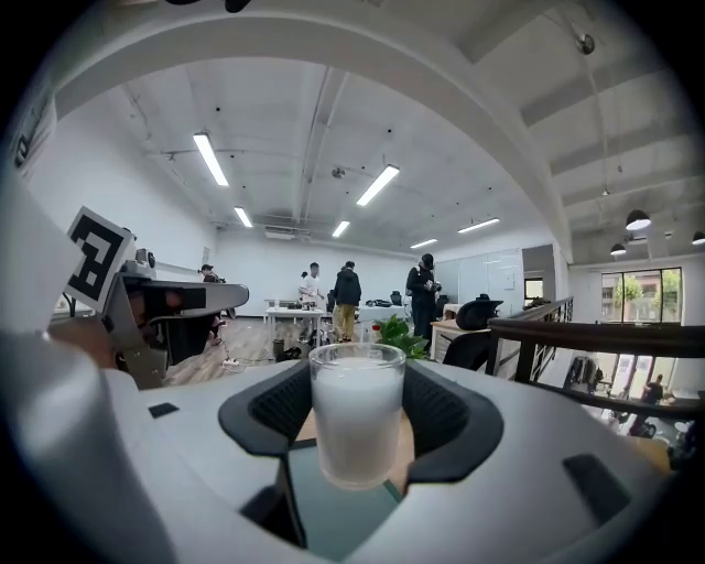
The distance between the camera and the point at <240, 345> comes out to 2.9 m.
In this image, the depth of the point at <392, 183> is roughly 3.7 m.
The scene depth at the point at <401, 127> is 2.1 m.
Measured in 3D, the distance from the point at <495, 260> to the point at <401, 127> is 4.7 m.
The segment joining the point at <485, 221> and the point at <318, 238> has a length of 5.4 m.
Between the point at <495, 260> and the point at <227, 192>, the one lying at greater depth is the point at <495, 260>.
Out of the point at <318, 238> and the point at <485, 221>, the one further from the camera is the point at <318, 238>.
